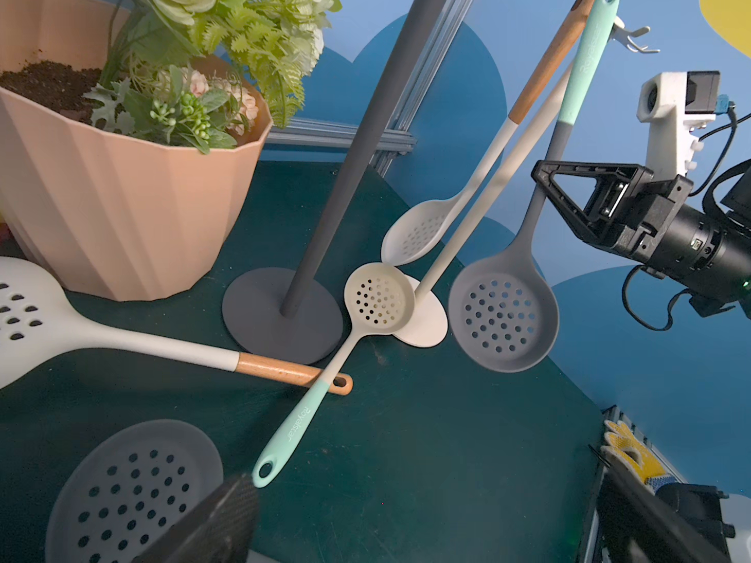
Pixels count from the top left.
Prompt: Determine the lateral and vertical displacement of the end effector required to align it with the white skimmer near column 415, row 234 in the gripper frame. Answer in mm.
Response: left by 14 millimeters / down by 58 millimeters

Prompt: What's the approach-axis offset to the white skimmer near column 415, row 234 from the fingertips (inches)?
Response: 13.5 inches

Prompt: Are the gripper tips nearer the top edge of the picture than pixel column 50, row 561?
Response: yes

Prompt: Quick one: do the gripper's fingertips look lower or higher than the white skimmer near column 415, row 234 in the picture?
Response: lower

